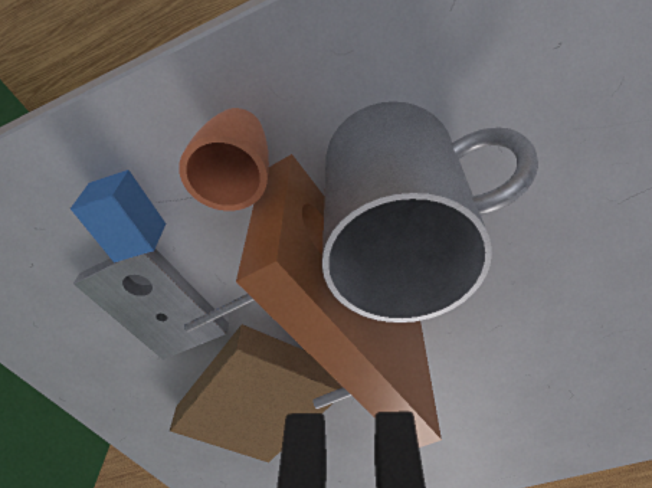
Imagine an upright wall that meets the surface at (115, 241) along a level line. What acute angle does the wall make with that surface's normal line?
About 0°

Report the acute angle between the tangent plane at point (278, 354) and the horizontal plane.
About 90°

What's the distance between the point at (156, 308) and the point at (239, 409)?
About 12.0 centimetres

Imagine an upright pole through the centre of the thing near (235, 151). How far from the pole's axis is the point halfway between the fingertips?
About 6.8 centimetres

